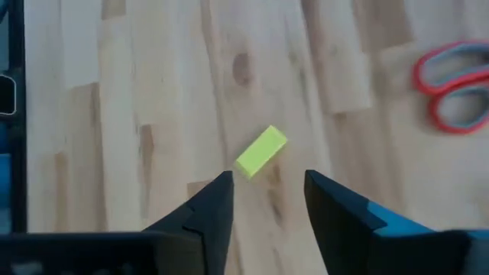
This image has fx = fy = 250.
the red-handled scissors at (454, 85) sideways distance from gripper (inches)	6.2 to the right
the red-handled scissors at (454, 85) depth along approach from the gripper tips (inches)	4.3
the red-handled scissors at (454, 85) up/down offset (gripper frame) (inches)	1.0 up
